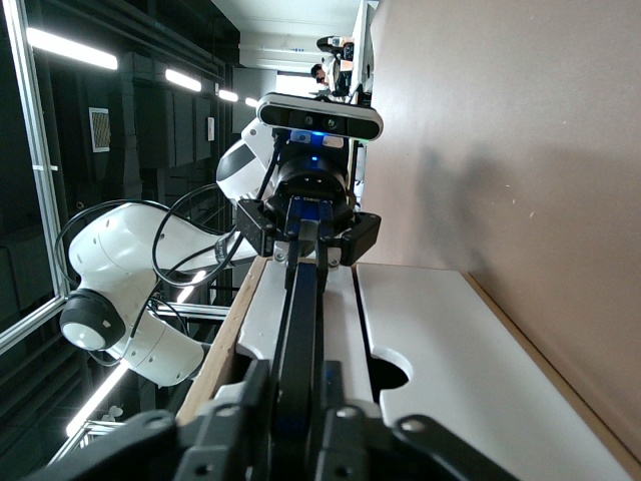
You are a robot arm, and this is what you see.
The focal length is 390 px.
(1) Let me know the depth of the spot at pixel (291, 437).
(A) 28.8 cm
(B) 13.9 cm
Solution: (B) 13.9 cm
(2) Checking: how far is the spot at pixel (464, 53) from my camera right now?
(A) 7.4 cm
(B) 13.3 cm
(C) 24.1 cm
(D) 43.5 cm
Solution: (D) 43.5 cm
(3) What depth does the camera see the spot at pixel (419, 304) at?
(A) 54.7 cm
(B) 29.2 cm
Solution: (B) 29.2 cm
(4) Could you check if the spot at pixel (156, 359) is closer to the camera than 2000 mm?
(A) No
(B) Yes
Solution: (B) Yes
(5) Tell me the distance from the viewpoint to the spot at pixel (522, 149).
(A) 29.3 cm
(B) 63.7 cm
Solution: (A) 29.3 cm
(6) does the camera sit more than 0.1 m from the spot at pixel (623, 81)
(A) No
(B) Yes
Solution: (B) Yes
